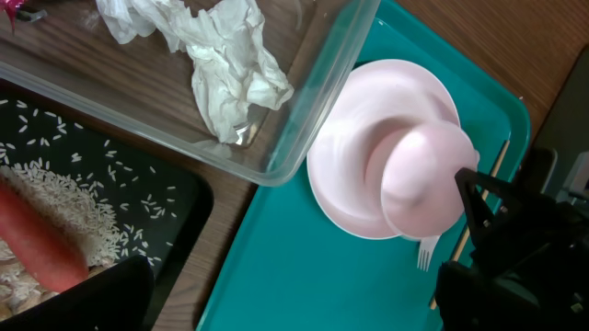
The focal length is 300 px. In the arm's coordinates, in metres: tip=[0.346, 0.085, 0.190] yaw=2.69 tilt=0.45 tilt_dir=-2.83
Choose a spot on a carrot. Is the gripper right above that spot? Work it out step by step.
Carrot: pixel (51, 258)
Going straight down, the gripper lands at: (225, 171)
Offset right in the image: about -0.134 m
Offset up in the image: about -0.058 m
Image right, in the arm's axes = (cos(yaw), sin(yaw)) = (cos(2.69), sin(2.69)) = (-0.900, 0.436)
Image up, in the arm's axes = (-sin(yaw), cos(yaw)) = (-0.436, -0.900)
Move = offset right * image right + offset up * image up = -0.134 * (-0.900, 0.436) + (-0.058) * (-0.436, -0.900) = (0.146, -0.006) m
Goal = tip + move = (0.346, 0.085) + (0.146, -0.006) = (0.492, 0.079) m
Length of the move = sqrt(0.146^2 + (-0.006)^2) = 0.146 m
Lined up (within 0.02 m)? 0.146 >= 0.02, so no
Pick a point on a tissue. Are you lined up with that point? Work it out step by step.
Tissue: pixel (240, 79)
Going straight down, the gripper lands at: (225, 171)
Offset right in the image: about 0.014 m
Offset up in the image: about 0.082 m
Image right, in the arm's axes = (cos(yaw), sin(yaw)) = (cos(2.69), sin(2.69)) = (-0.900, 0.436)
Image up, in the arm's axes = (-sin(yaw), cos(yaw)) = (-0.436, -0.900)
Move = offset right * image right + offset up * image up = 0.014 * (-0.900, 0.436) + 0.082 * (-0.436, -0.900) = (-0.048, -0.068) m
Goal = tip + move = (0.346, 0.085) + (-0.048, -0.068) = (0.298, 0.017) m
Length of the move = sqrt((-0.048)^2 + (-0.068)^2) = 0.083 m
Lined up (within 0.02 m)? 0.083 >= 0.02, so no
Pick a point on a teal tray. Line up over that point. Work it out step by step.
Teal tray: pixel (309, 279)
Going straight down, the gripper lands at: (225, 171)
Offset right in the image: about 0.088 m
Offset up in the image: about -0.124 m
Image right, in the arm's axes = (cos(yaw), sin(yaw)) = (cos(2.69), sin(2.69)) = (-0.900, 0.436)
Image up, in the arm's axes = (-sin(yaw), cos(yaw)) = (-0.436, -0.900)
Move = offset right * image right + offset up * image up = 0.088 * (-0.900, 0.436) + (-0.124) * (-0.436, -0.900) = (-0.025, 0.150) m
Goal = tip + move = (0.346, 0.085) + (-0.025, 0.150) = (0.321, 0.235) m
Length of the move = sqrt((-0.025)^2 + 0.150^2) = 0.152 m
Lined up before the move (within 0.02 m)? 0.152 >= 0.02, so no
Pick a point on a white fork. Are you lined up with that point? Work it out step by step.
White fork: pixel (426, 260)
Going straight down, the gripper lands at: (225, 171)
Offset right in the image: about 0.239 m
Offset up in the image: about -0.121 m
Image right, in the arm's axes = (cos(yaw), sin(yaw)) = (cos(2.69), sin(2.69)) = (-0.900, 0.436)
Image up, in the arm's axes = (-sin(yaw), cos(yaw)) = (-0.436, -0.900)
Move = offset right * image right + offset up * image up = 0.239 * (-0.900, 0.436) + (-0.121) * (-0.436, -0.900) = (-0.162, 0.213) m
Goal = tip + move = (0.346, 0.085) + (-0.162, 0.213) = (0.184, 0.298) m
Length of the move = sqrt((-0.162)^2 + 0.213^2) = 0.268 m
Lined up (within 0.02 m)? 0.268 >= 0.02, so no
